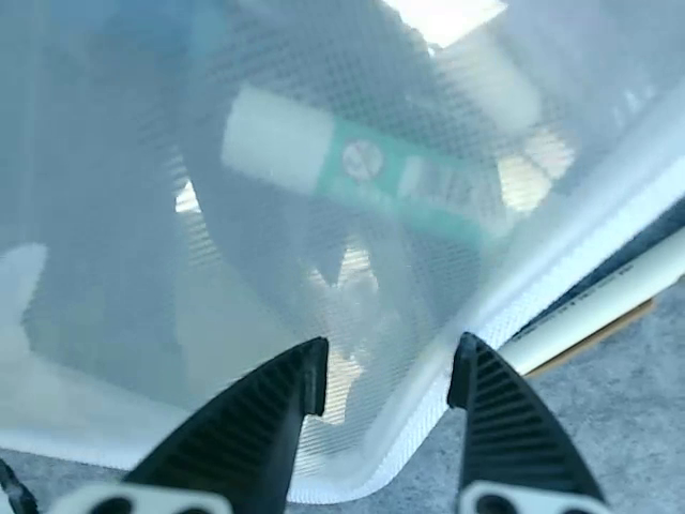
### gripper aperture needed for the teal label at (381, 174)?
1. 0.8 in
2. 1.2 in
1

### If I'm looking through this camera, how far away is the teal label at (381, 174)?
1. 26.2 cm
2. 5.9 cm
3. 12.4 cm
3

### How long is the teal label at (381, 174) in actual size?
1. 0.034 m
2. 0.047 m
2

